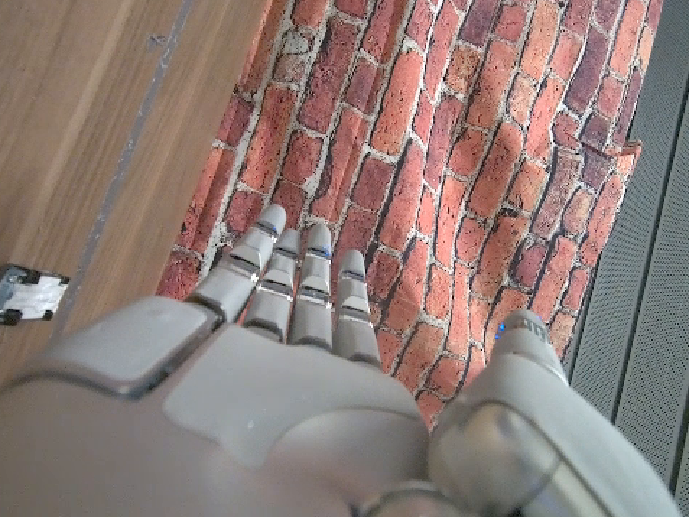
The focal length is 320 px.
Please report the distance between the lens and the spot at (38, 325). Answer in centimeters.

24.6 cm

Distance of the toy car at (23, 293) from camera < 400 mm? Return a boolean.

True

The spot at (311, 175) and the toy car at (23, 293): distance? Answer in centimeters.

44.9 cm

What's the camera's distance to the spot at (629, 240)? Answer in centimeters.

130.6 cm

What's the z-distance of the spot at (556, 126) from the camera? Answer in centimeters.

71.1 cm

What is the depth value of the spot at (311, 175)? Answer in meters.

0.590 m

